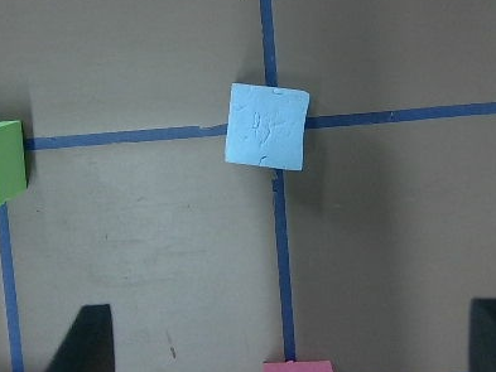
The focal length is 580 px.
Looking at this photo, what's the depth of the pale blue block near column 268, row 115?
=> 0.457 m.
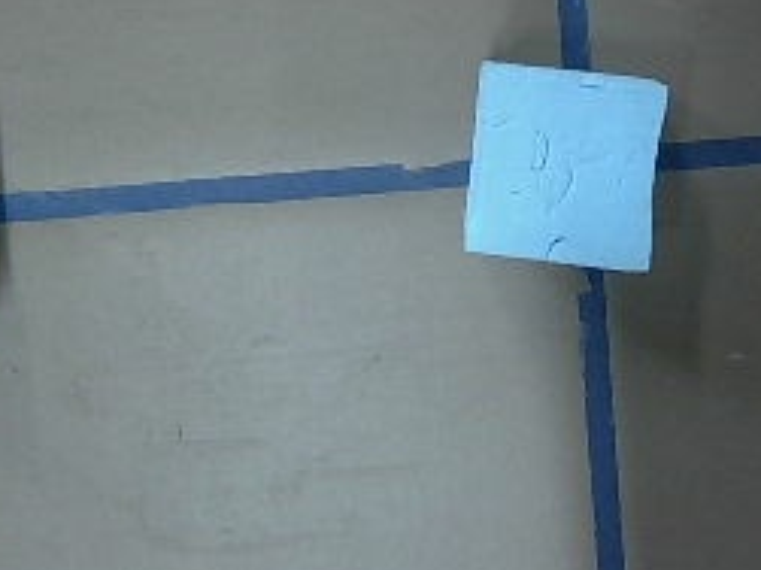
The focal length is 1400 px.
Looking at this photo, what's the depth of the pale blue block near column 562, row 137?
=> 0.456 m.
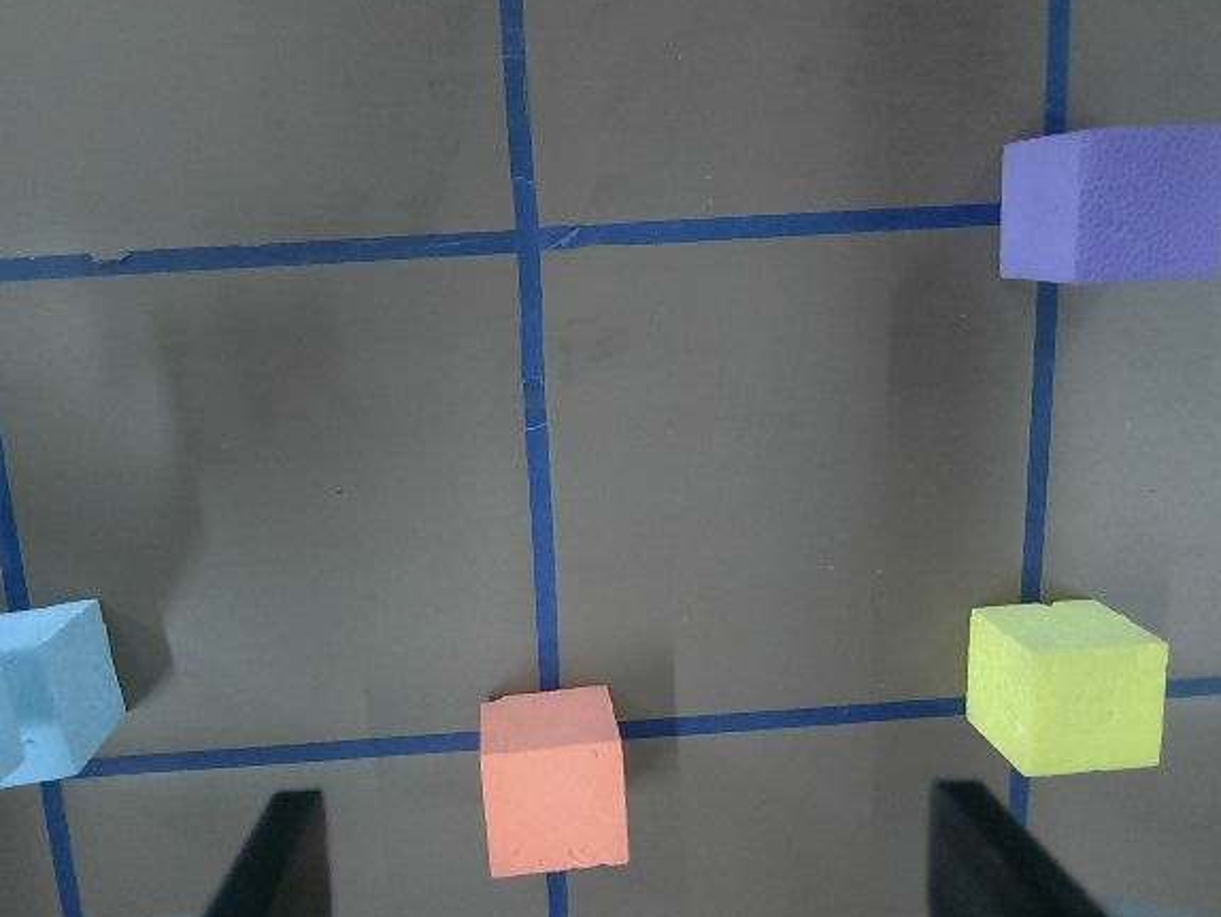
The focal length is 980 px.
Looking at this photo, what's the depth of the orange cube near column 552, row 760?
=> 0.424 m.
